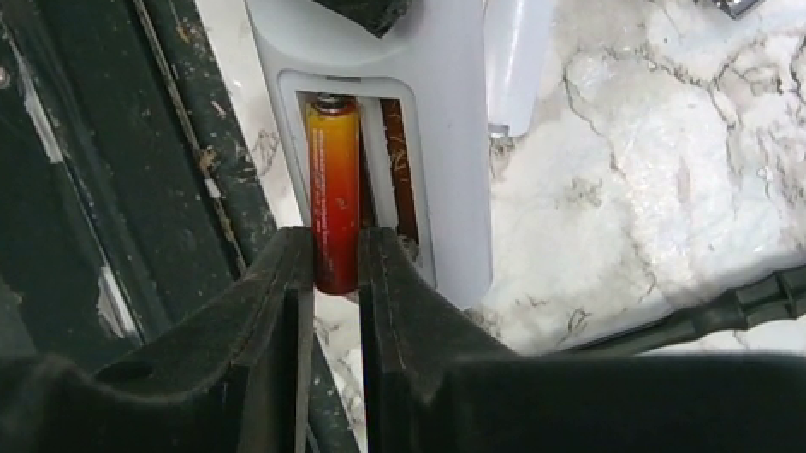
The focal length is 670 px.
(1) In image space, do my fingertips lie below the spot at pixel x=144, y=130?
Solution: yes
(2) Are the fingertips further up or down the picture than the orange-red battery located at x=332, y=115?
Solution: down
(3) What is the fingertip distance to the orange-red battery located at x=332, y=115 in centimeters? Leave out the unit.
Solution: 3.3
